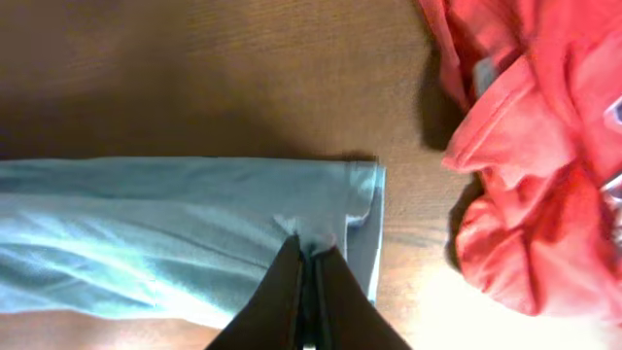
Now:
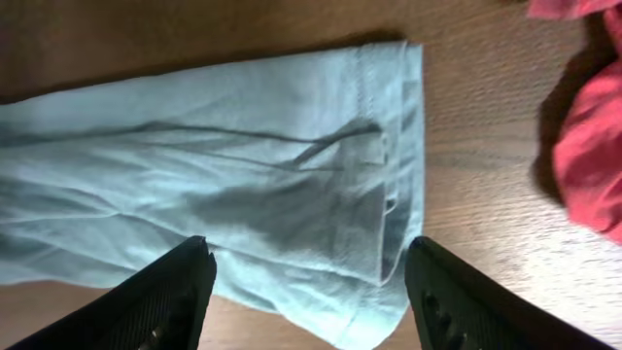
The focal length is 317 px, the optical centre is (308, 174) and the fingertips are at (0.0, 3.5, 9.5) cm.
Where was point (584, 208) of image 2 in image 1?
[472, 276]
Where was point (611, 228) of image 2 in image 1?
[486, 289]
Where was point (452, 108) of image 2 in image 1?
[400, 206]
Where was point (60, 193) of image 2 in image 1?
[111, 237]
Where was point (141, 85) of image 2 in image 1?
[200, 164]
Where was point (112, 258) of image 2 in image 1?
[132, 291]
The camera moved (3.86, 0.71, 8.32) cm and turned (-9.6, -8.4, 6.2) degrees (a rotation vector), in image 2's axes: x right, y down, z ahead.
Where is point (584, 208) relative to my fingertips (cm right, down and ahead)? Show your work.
In image 1: (472, 276)
Lens distortion: small
Corrected for the turn = (472, 276) rotated by (9.6, 8.4, -6.2) degrees = (537, 205)
Disparity in x = 537 - 584 = -47 px
Pixels from centre = 537 - 308 = 229 px
Depth = (focal length · move right - pixels from centre · move ahead) / disparity = (317 · 3.86 - 229 · 8.32) / (-47) = (1223.62 - 1905.28) / (-47) = -681.66 / (-47) = 14.5 cm
Right of the camera ≈ 12.8 cm
Down from the camera ≈ 1.6 cm
Offset = (right, down, depth) - fingertips = (12.8, 1.6, 14.5) - (0.0, 3.5, 9.5) = (12.8, -1.9, 5.0) cm
Would closing now pinch that exact spot? no
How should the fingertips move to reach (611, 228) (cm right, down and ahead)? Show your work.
In image 1: (486, 289)
Lens distortion: small
Corrected for the turn = (486, 289) rotated by (9.6, 8.4, -6.2) degrees = (553, 217)
Disparity in x = 553 - 611 = -58 px
Pixels from centre = 553 - 308 = 245 px
Depth = (focal length · move right - pixels from centre · move ahead) / disparity = (317 · 3.86 - 245 · 8.32) / (-58) = (1223.62 - 2038.4) / (-58) = -814.78 / (-58) = 14.0 cm
Right of the camera ≈ 13.6 cm
Down from the camera ≈ 2.5 cm
Offset = (right, down, depth) - fingertips = (13.6, 2.5, 14.0) - (0.0, 3.5, 9.5) = (13.6, -1.0, 4.5) cm
Would closing now pinch that exact spot? no
